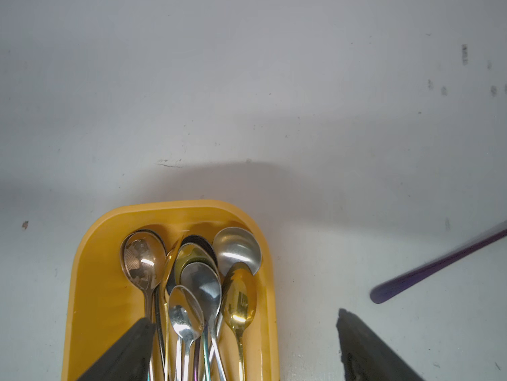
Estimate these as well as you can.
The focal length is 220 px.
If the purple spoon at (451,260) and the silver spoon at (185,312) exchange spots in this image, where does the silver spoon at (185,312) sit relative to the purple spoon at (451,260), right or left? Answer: Right
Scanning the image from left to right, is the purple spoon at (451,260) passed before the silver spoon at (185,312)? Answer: No
